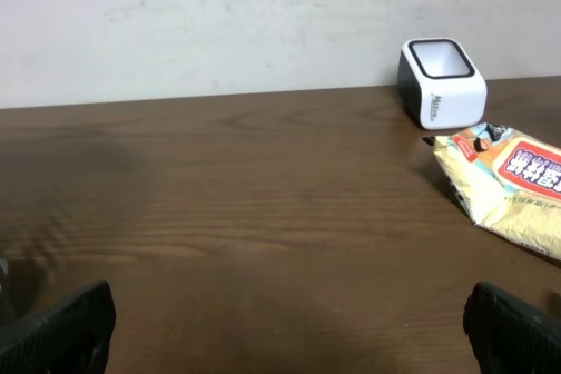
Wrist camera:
How far would my fingertips travel in a straight line to get to the yellow snack bag at (537,195)?
A: 1060 mm
B: 476 mm
C: 710 mm
D: 319 mm
D
